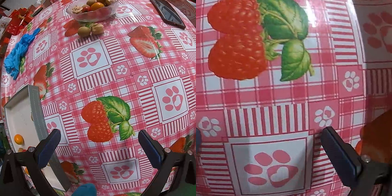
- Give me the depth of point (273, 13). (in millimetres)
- 104 millimeters.
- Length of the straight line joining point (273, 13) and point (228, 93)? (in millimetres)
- 77 millimeters.
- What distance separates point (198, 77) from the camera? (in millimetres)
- 96 millimeters.
